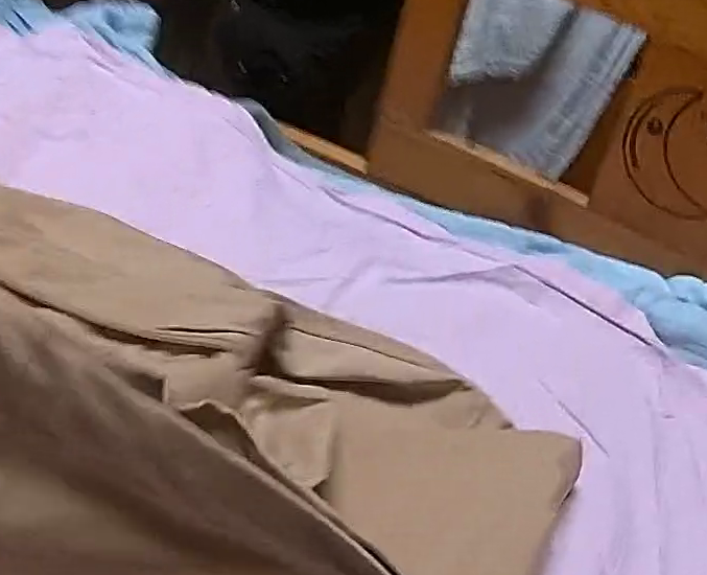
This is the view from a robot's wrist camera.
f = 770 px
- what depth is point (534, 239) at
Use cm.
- 56.0 cm
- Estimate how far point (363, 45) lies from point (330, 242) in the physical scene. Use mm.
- 517 mm
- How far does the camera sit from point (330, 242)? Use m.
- 0.541 m
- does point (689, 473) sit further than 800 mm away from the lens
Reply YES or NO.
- NO
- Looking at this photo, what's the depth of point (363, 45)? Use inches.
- 38.3 in
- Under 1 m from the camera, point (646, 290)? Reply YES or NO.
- YES
